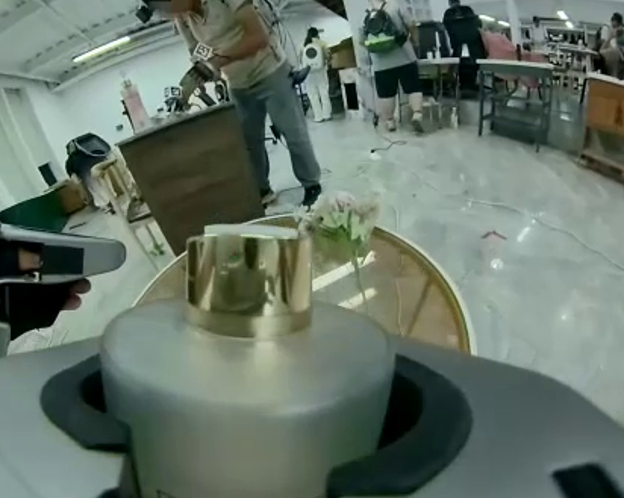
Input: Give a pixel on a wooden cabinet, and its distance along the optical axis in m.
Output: (202, 173), 0.79 meters
